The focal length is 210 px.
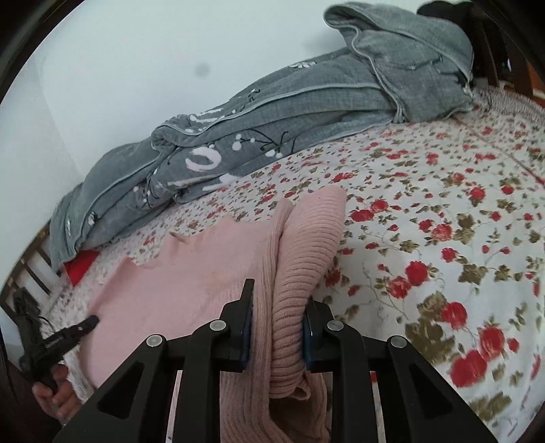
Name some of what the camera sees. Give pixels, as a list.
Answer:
- white wall (153, 68)

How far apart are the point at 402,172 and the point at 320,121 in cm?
24.8

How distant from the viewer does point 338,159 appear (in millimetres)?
338

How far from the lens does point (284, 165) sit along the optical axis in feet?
1.35

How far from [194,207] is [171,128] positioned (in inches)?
9.84

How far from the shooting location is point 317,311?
0.09 metres

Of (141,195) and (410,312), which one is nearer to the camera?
(410,312)

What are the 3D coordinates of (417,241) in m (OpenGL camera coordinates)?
(0.109, -0.007, -0.136)

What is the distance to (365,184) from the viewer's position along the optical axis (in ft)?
0.78

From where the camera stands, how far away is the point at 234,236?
0.24 metres

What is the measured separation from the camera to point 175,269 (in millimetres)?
244

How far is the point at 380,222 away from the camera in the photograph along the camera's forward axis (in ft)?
0.56

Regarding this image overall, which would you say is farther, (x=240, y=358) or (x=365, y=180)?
(x=365, y=180)

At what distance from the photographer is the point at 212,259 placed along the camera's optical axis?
0.22 metres

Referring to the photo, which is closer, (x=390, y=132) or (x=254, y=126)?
(x=390, y=132)

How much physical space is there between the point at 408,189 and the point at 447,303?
0.14 metres

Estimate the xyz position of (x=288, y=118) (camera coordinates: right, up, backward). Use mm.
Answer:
(25, 243, -399)

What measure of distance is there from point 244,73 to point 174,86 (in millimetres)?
295
